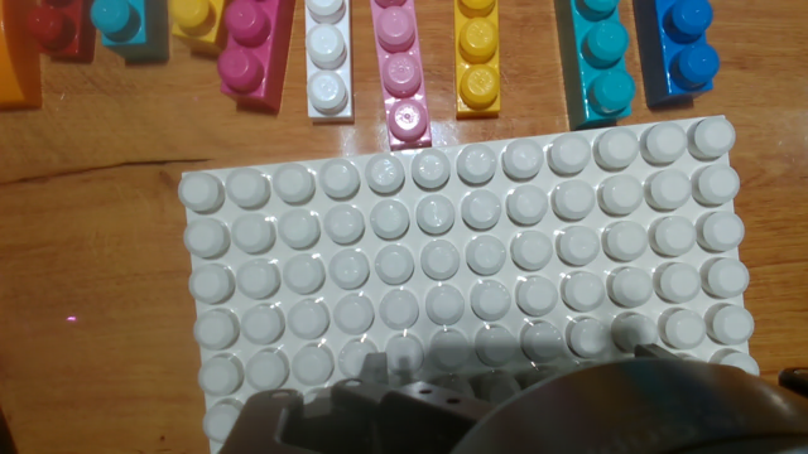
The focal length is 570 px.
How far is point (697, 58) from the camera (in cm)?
36.9
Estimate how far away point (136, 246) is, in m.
0.428
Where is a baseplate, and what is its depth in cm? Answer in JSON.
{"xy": [304, 367], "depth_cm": 38.4}
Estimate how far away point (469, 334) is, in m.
0.397
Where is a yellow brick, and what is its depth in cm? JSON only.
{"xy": [475, 92], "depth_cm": 38.8}
